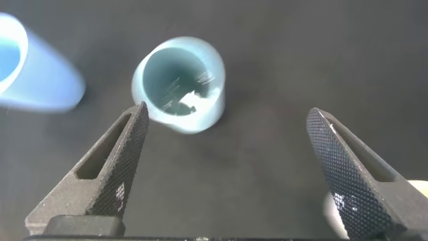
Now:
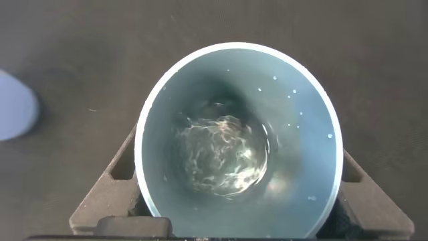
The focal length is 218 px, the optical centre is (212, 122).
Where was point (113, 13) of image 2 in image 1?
[131, 21]
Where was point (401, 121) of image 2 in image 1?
[331, 79]
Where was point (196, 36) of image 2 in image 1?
[188, 32]
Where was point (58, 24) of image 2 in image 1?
[95, 31]
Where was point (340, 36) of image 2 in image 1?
[287, 24]
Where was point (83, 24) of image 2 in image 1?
[112, 29]
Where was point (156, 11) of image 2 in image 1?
[160, 17]
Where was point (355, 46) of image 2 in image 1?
[297, 30]
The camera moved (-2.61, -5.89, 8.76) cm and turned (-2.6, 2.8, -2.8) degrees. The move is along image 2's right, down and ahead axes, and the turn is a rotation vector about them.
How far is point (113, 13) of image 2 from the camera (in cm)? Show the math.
Same point in image 1: (131, 21)
Lens distortion: small
Without the rotation = (131, 21) rotated by (2.6, -2.8, 2.8) degrees = (122, 2)
Disparity in y = 2 − 13 = -11 px
Pixels from centre = 2 − 122 = -120 px
Depth = (focal length × move down − pixels from centre × move ahead) ÷ disparity = (218 × (-5.89) − (-120) × 8.76) ÷ (-11) = (-1284.02 − (-1051.2)) ÷ (-11) = -232.82 ÷ (-11) = 21.2 cm
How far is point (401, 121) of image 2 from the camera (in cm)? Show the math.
Same point in image 1: (331, 79)
Lens distortion: small
Without the rotation = (331, 79) rotated by (2.6, -2.8, 2.8) degrees = (321, 75)
Disparity in x = 321 − 401 = -80 px
Pixels from centre = 321 − 212 = 109 px
Depth = (focal length × move right − pixels from centre × move ahead) ÷ disparity = (218 × (-2.61) − 109 × 8.76) ÷ (-80) = (-568.98 − 954.84) ÷ (-80) = -1523.82 ÷ (-80) = 19.0 cm
